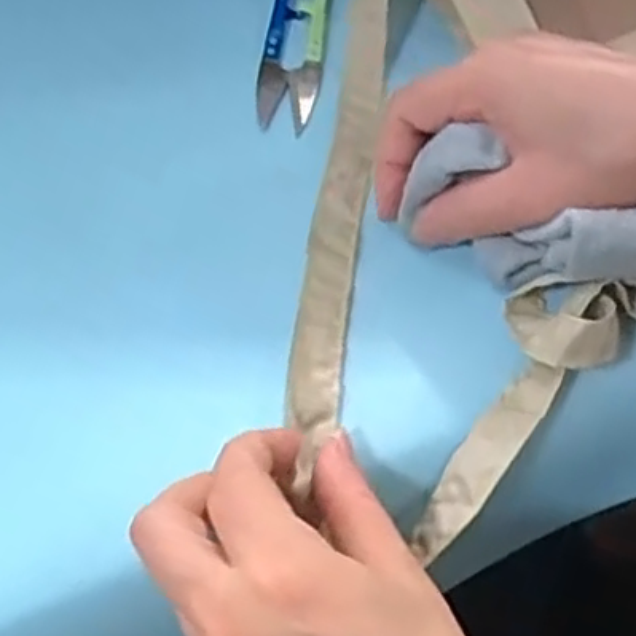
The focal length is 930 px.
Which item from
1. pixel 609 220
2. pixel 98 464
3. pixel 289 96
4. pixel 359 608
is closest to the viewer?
pixel 359 608

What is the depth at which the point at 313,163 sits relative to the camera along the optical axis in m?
0.397

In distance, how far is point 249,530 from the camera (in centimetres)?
26.4

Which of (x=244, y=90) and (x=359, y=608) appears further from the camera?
(x=244, y=90)

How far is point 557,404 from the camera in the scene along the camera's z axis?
33.5cm

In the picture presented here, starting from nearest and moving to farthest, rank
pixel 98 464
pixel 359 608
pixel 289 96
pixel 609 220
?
pixel 359 608, pixel 609 220, pixel 98 464, pixel 289 96

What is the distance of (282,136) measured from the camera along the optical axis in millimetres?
410

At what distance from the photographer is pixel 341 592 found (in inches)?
9.90

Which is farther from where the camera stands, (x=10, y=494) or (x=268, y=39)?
(x=268, y=39)

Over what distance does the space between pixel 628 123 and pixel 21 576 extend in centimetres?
25.6

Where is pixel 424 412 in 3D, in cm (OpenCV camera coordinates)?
(3.9, 3.4, 33.9)

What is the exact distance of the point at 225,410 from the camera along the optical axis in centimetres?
35.4

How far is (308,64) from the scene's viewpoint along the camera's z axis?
433 mm

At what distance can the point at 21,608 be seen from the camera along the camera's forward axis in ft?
1.043

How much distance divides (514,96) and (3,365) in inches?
8.25

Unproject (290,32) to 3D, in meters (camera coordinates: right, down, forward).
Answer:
(-0.012, -0.133, 0.446)

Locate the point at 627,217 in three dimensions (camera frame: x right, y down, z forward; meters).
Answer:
(0.107, -0.035, 0.315)

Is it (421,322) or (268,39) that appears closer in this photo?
(421,322)

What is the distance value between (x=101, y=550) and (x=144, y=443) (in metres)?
0.042

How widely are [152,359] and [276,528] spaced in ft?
0.389

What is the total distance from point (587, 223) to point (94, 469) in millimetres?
195

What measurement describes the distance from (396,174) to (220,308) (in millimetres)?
86

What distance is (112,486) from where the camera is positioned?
342mm
